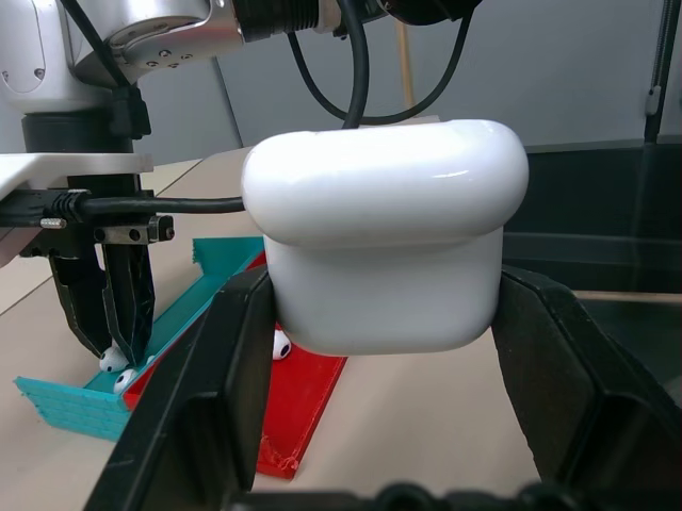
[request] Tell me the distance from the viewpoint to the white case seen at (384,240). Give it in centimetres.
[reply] 7.4cm.
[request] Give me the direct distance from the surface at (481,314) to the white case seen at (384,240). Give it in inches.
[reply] 1.2in.
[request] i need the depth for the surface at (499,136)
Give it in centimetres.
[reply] 7.0cm.
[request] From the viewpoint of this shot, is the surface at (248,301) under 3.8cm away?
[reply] No.
